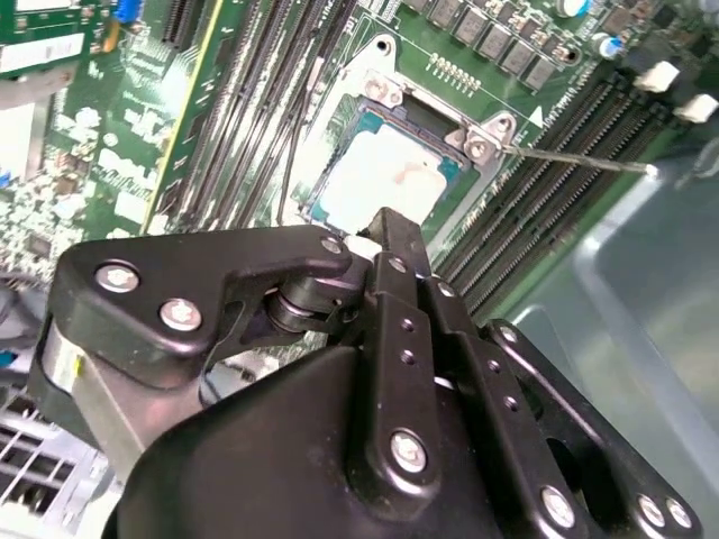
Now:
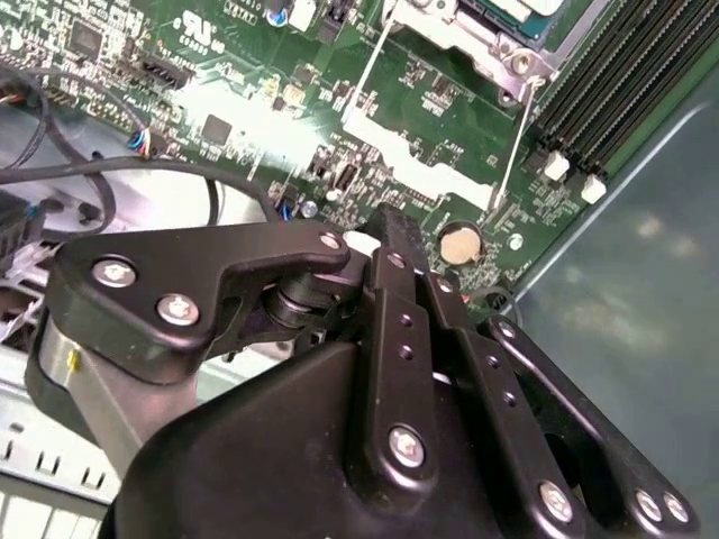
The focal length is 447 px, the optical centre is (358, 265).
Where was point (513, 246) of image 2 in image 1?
hidden
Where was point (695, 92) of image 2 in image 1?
[534, 291]
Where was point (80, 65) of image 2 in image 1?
[36, 261]
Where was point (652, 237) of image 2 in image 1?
hidden
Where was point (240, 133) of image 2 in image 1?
hidden
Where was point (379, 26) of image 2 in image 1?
hidden
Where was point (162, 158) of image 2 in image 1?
hidden
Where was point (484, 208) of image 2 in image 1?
hidden
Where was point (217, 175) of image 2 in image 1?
hidden
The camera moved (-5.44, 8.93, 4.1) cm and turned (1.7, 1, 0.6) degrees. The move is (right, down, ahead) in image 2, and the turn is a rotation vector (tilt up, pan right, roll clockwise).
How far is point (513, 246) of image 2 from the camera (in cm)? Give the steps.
Match in image 1: hidden, so can't triangulate
Depth by eye ≈ 22.0 cm
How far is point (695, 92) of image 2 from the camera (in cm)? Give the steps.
Match in image 1: (534, 291)
Lens distortion: small
Without the rotation = (534, 291) rotated by (-1.7, -1, -0.6) degrees = (526, 302)
Shift in y = 302 − 92 = 210 px
Pixels from centre = 302 − 265 = 37 px
Depth = (focal length × move down − pixels from centre × move ahead) / shift = (447 × 8.93 − 37 × 4.1) / 210 = (3991.71 − 151.7) / 210 = 3840.01 / 210 = 18.3 cm
